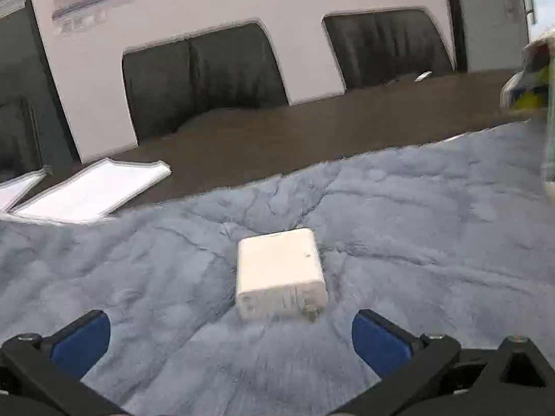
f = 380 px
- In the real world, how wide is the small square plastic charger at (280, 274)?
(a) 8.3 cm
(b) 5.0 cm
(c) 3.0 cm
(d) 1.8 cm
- (b)
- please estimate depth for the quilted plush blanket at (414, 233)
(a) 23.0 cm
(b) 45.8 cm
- (a)
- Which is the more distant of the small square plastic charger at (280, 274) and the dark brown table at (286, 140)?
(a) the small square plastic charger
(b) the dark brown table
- (b)
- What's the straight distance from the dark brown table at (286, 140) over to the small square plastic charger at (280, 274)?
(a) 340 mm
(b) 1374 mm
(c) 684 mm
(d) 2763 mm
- (a)
